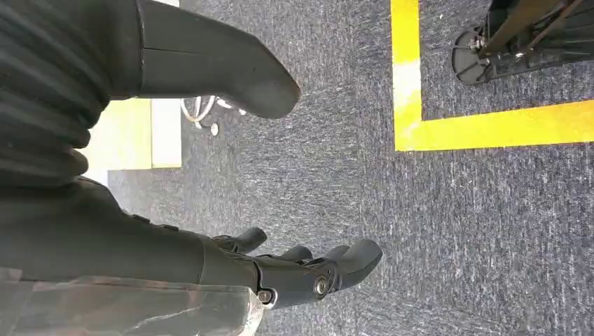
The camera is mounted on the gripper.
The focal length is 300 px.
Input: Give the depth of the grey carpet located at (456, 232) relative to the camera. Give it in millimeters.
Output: 573 millimeters
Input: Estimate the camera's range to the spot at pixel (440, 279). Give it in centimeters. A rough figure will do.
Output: 60 centimeters
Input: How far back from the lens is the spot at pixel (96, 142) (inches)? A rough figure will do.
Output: 47 inches
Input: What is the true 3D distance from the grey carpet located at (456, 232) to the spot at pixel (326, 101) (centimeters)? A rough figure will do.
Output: 42 centimeters
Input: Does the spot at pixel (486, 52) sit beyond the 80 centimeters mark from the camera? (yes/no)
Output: No
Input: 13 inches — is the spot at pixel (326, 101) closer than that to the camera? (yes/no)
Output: No
